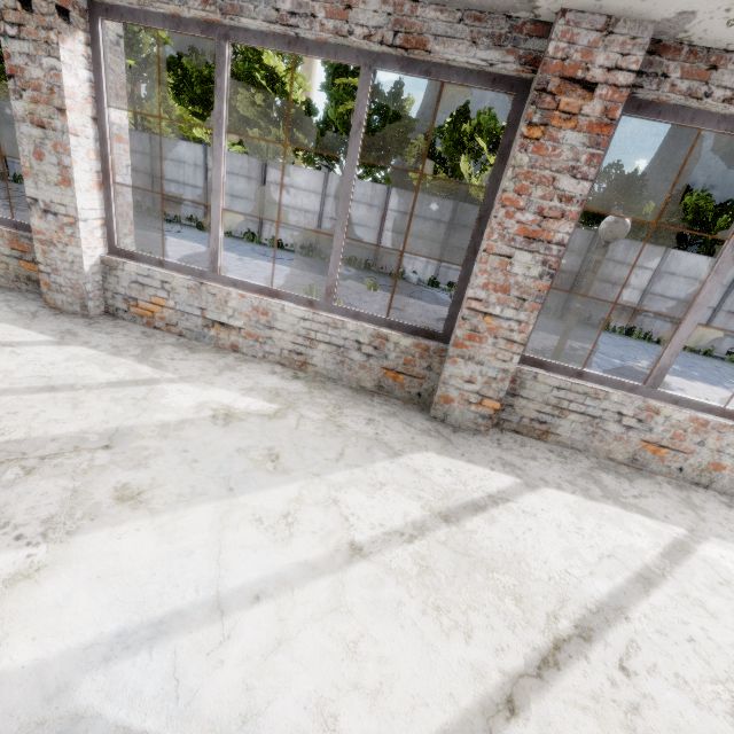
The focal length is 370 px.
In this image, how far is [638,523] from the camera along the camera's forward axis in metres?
2.88

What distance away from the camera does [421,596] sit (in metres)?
1.97

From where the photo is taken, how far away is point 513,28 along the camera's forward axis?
8.60 feet

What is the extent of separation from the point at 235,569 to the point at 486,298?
8.76 feet

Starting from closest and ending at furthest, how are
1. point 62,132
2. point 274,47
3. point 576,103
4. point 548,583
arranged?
point 548,583, point 576,103, point 274,47, point 62,132

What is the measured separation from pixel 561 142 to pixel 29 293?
229 inches

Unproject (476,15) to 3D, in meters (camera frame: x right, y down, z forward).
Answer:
(0.79, -2.53, 2.64)

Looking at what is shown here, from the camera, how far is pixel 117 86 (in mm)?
3711

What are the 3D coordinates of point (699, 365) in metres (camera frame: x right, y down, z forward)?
(12.43, -0.06, 13.73)

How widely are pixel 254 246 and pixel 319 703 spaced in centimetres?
1795

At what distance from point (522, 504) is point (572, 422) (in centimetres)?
125

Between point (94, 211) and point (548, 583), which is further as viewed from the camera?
point (94, 211)

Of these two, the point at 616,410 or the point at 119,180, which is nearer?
the point at 616,410

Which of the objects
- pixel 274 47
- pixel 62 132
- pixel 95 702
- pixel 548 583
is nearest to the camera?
pixel 95 702

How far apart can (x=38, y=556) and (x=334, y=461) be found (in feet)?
5.57

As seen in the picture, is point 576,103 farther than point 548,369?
No

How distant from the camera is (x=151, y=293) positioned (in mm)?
4066

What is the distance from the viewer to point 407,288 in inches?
593

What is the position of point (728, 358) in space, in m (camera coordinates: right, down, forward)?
(15.25, -0.36, 15.47)

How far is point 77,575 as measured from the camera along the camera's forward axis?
172 centimetres

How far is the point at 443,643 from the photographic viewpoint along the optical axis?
69.8 inches

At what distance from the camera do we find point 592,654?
188 cm

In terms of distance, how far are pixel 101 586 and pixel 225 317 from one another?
2.78 metres
